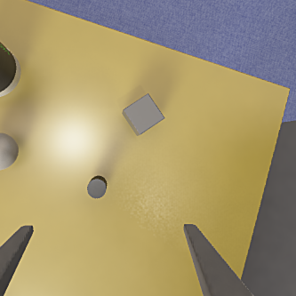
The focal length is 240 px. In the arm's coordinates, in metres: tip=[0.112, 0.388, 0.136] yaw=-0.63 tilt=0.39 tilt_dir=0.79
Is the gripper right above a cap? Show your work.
Cap: at (97, 187)
Where the gripper would land: (110, 179)
Offset right in the picture: about -0.014 m
Offset up in the picture: about -0.004 m
Picture right, in the arm's axes = (cos(yaw), sin(yaw)) = (cos(-0.63), sin(-0.63)) = (0.808, -0.589)
Picture up, in the arm's axes = (-sin(yaw), cos(yaw)) = (0.589, 0.808)
Move = offset right * picture right + offset up * picture up = -0.014 * (0.808, -0.589) + (-0.004) * (0.589, 0.808) = (-0.014, 0.005) m
Goal = tip + move = (0.112, 0.388) + (-0.014, 0.005) = (0.098, 0.393) m
Length of the move = sqrt((-0.014)^2 + 0.005^2) = 0.015 m
Lined up (within 0.02 m)? 0.015 < 0.02, so yes
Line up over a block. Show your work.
Block: at (142, 115)
Where the gripper would land: (110, 179)
Offset right in the picture: about 0.037 m
Offset up in the picture: about 0.074 m
Picture right, in the arm's axes = (cos(yaw), sin(yaw)) = (cos(-0.63), sin(-0.63)) = (0.808, -0.589)
Picture up, in the arm's axes = (-sin(yaw), cos(yaw)) = (0.589, 0.808)
Move = offset right * picture right + offset up * picture up = 0.037 * (0.808, -0.589) + 0.074 * (0.589, 0.808) = (0.073, 0.038) m
Goal = tip + move = (0.112, 0.388) + (0.073, 0.038) = (0.185, 0.426) m
Length of the move = sqrt(0.073^2 + 0.038^2) = 0.082 m
Already lined up (within 0.02 m)? 0.082 >= 0.02, so no
